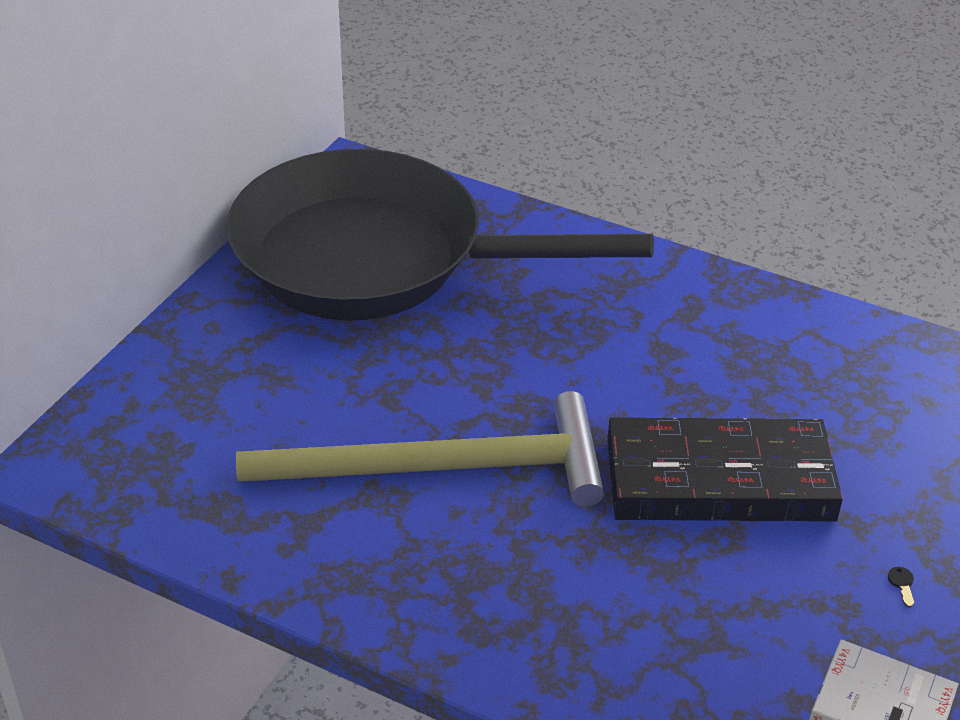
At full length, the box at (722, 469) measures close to 0.18 meters.
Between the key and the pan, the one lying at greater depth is the pan.
